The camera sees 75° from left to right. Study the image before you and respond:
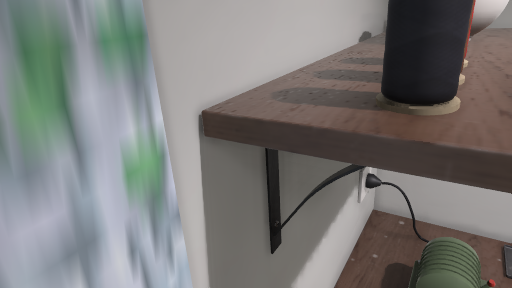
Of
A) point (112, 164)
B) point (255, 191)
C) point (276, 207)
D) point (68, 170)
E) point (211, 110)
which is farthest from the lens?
point (276, 207)

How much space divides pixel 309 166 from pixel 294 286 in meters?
0.186

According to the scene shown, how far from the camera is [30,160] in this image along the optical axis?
151 millimetres

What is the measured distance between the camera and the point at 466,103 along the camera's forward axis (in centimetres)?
23.1

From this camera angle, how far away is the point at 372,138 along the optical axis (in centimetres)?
19.1

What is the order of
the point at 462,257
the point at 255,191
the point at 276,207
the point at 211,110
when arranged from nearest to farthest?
the point at 211,110 < the point at 255,191 < the point at 276,207 < the point at 462,257

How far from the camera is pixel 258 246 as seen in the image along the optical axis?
15.04 inches

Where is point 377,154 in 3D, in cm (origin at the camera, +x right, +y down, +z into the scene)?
(7.0, 0.6, 19.3)

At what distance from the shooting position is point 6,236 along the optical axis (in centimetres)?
14.8

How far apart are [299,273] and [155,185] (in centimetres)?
36.6

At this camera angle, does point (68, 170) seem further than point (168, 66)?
No

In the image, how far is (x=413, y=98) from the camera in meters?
0.215

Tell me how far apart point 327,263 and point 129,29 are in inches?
22.95

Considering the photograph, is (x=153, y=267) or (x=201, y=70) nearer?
(x=153, y=267)

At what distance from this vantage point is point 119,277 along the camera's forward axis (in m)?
0.205

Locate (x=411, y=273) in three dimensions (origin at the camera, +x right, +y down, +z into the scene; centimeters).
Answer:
(34.0, 28.3, 73.0)

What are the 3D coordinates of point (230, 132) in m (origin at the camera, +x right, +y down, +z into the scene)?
(-0.019, -0.008, 0.246)

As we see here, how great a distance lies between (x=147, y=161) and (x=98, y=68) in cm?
6.5

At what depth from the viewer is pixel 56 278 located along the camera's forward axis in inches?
6.72

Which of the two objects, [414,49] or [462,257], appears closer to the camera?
[414,49]

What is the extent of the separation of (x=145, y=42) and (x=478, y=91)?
245mm

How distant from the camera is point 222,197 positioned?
0.999 feet

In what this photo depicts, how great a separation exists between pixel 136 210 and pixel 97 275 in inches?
1.63
